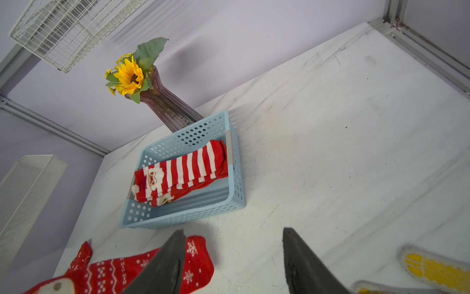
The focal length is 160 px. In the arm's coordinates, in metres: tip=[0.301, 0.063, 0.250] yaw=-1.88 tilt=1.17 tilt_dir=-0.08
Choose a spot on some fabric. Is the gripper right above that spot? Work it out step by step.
Fabric: at (105, 277)
Spot straight below the gripper: (302, 264)
Offset right in the image ≈ -0.248 m
Offset up in the image ≈ -0.017 m
Image right, in the arm's axes = (cos(yaw), sin(yaw)) = (cos(-1.88), sin(-1.88)) = (-0.304, -0.953)
Image up, in the arm's axes = (-sin(yaw), cos(yaw)) = (0.953, -0.304)
Move = offset right × image right + offset up × image up = -0.248 × (-0.304, -0.953) + (-0.017) × (0.953, -0.304) = (0.059, 0.242) m
New position = tip + move = (0.301, 0.063) + (0.059, 0.242) = (0.360, 0.305) m
Distance to move = √(0.059² + 0.242²) = 0.249 m
Lined up (within 0.02 m)? 0.249 ≥ 0.02, so no
